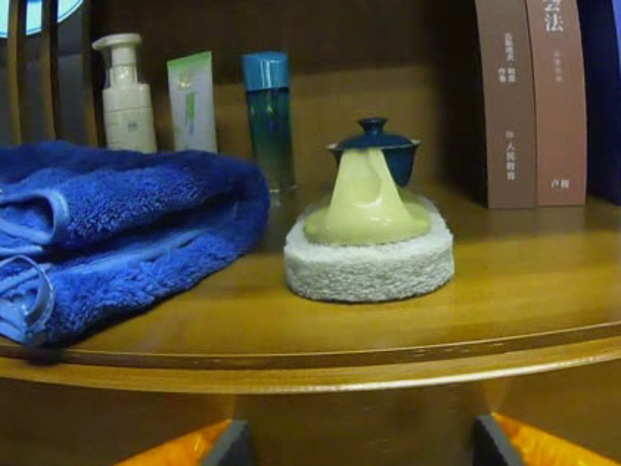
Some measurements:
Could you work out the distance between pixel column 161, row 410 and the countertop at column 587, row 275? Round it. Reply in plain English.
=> About 0.18 meters apart.
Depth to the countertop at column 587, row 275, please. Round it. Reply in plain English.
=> That's 0.18 meters.
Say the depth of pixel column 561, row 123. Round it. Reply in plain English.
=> Looks like 0.29 meters.
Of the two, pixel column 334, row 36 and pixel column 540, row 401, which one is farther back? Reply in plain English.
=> Pixel column 334, row 36 sits farther back.
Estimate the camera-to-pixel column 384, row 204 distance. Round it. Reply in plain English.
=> Looks like 0.20 meters.
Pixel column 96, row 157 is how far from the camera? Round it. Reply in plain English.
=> About 0.28 meters from the camera.
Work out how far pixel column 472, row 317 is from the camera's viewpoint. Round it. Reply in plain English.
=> I'd say 0.16 meters.
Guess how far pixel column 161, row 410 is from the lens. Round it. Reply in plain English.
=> I'd estimate 0.14 meters.
